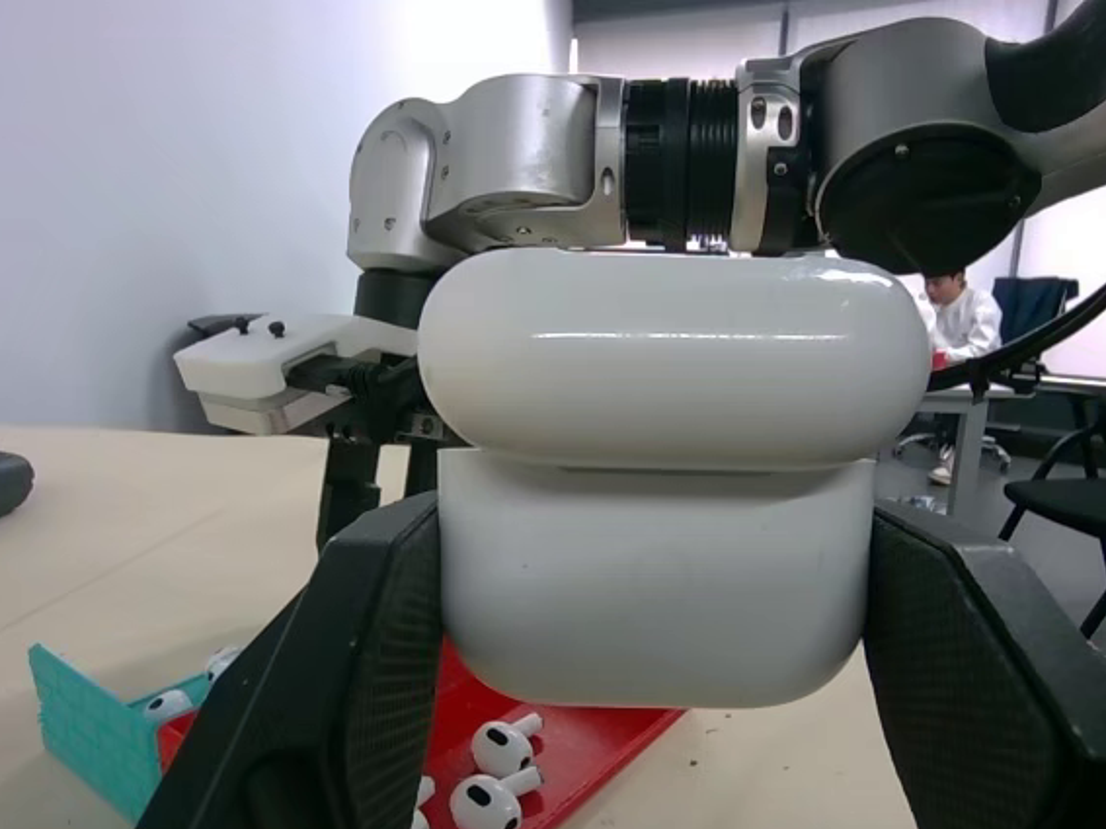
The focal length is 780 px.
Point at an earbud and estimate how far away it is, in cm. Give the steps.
Location: (502, 746)
Opposite edges: (472, 754), (529, 743)
Size in pixels = sqrt((529 - 472)^2 + (754 - 743)^2) = 58 px
Physical size ≈ 1.7 cm
Depth = focal length * physical size / size in pixels = 780 * 1.7 / 58 = 22.9 cm
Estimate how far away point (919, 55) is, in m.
0.247
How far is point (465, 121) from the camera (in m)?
0.261
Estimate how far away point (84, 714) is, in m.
0.219
